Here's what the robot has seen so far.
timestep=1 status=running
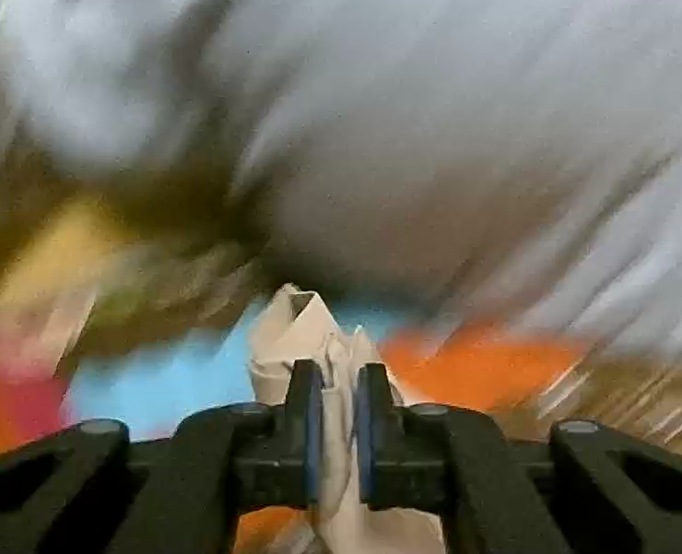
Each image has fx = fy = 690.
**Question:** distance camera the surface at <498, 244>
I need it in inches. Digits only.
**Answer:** 14.8

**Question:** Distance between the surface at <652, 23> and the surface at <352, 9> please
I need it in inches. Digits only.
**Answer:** 6.4

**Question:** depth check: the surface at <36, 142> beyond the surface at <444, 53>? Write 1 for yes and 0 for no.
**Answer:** 1

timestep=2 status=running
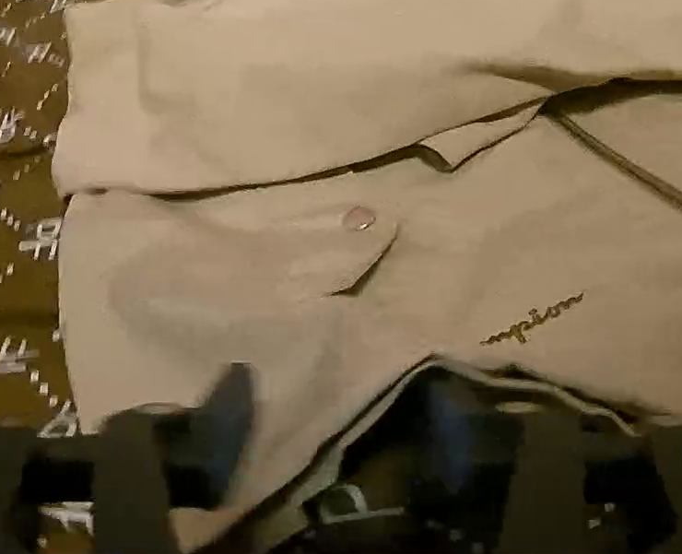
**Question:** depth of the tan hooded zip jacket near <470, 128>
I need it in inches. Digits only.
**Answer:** 12.8

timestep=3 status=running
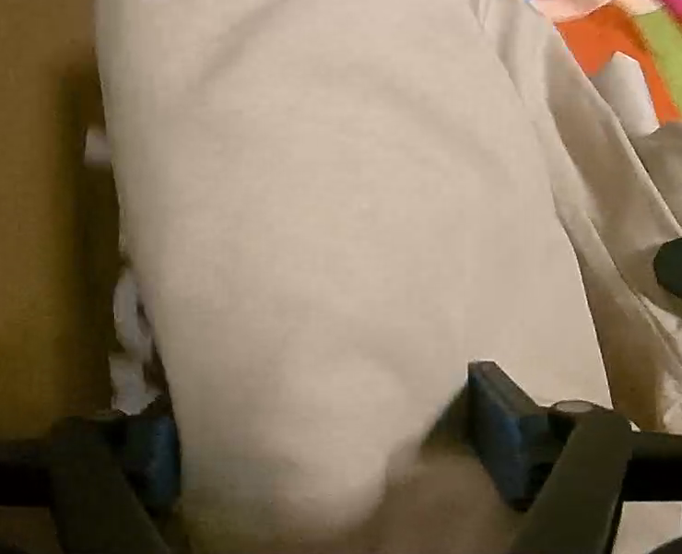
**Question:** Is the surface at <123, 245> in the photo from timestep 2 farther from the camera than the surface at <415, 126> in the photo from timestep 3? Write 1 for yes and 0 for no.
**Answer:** 1

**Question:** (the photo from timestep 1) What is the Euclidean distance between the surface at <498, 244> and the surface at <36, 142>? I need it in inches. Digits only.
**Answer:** 10.6

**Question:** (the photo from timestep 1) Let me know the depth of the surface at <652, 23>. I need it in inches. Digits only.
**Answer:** 12.0

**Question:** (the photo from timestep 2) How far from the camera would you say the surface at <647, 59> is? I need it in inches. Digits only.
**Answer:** 12.1

